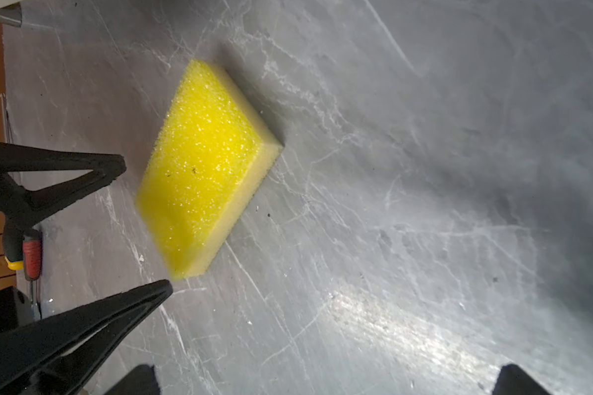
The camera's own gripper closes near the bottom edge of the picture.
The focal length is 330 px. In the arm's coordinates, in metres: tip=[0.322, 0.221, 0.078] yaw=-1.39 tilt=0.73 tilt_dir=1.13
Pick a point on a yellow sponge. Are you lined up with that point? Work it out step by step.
Yellow sponge: pixel (217, 148)
Spot straight below the gripper: (413, 304)
Error right in the picture ≈ -0.103 m
Error up in the picture ≈ 0.067 m
Picture right, in the arm's axes = (cos(yaw), sin(yaw)) = (cos(-1.39), sin(-1.39)) = (0.180, -0.984)
Picture up, in the arm's axes = (-sin(yaw), cos(yaw)) = (0.984, 0.180)
Move = error right · picture right + error up · picture up = -0.103 · (0.180, -0.984) + 0.067 · (0.984, 0.180) = (0.047, 0.113) m
Target = tip + move = (0.322, 0.221) + (0.047, 0.113) = (0.369, 0.334) m
Length of the move = √(0.047² + 0.113²) = 0.122 m
Lined up (within 0.02 m)? 0.122 ≥ 0.02, so no
